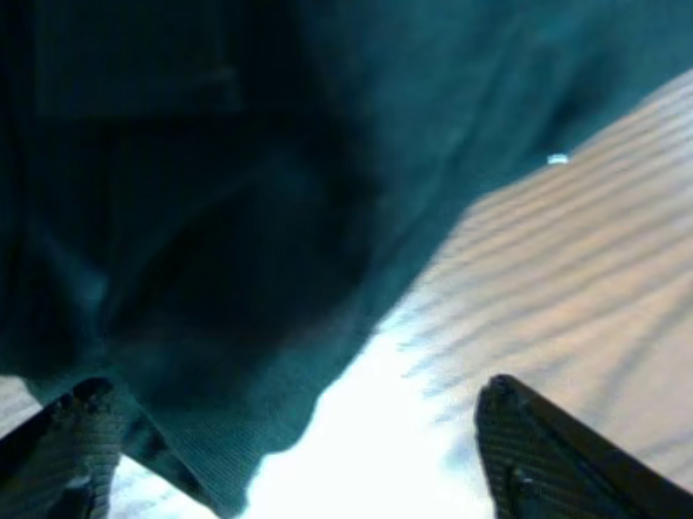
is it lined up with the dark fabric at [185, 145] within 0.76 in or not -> nope
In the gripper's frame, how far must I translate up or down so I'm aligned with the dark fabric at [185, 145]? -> 1.3 in up
